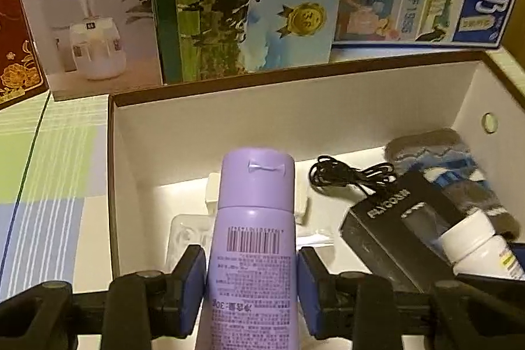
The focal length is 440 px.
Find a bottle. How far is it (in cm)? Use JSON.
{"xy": [249, 333], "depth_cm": 12.7}
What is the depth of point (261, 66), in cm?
50.6
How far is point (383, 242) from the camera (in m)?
0.314
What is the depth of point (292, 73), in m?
0.338
